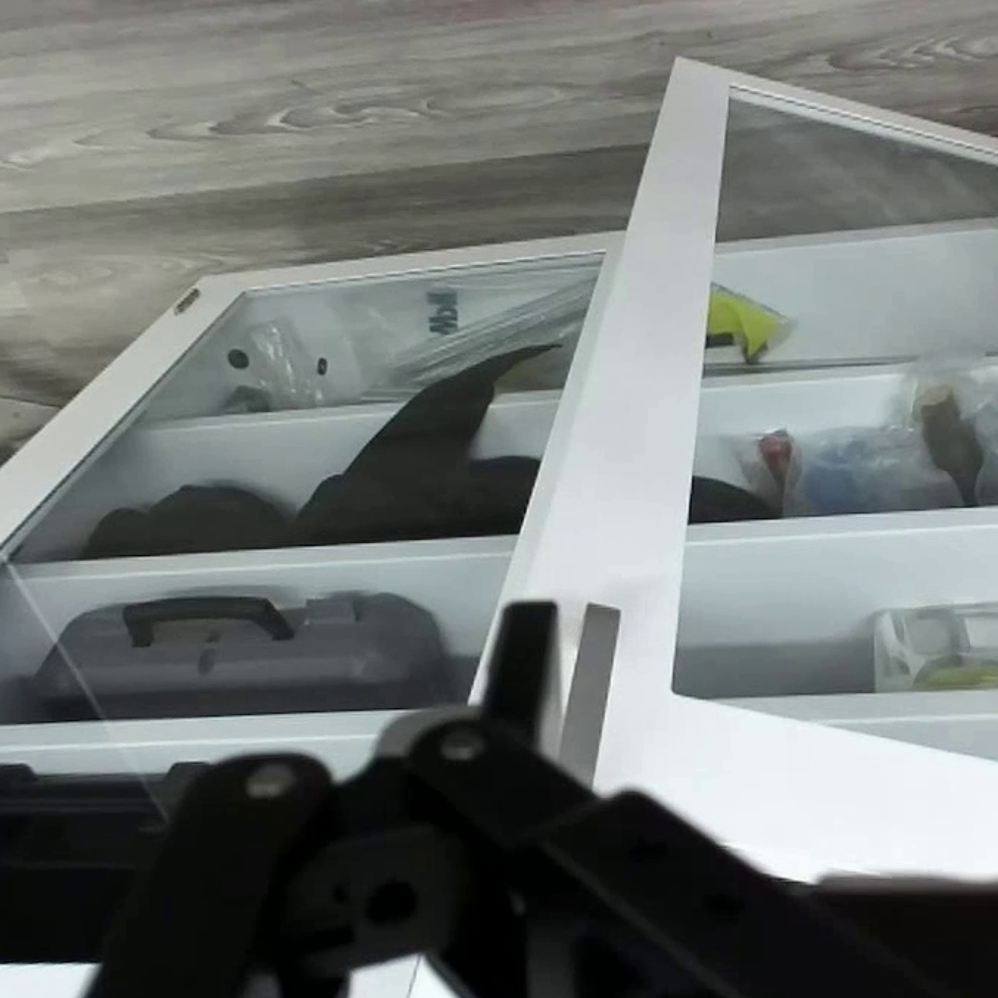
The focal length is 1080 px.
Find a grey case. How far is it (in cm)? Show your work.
Location: (190, 657)
Endpoints: (47, 660), (445, 649)
Apparent size = sqrt((445 - 47)^2 + (660 - 649)^2) = 398 px
True size: about 34.9 cm
Distance = focal length * true size / apparent size = 1080 * 34.9 / 398 = 94.7 cm
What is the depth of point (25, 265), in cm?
162.7
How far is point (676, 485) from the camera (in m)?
0.511
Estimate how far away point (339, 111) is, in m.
1.449
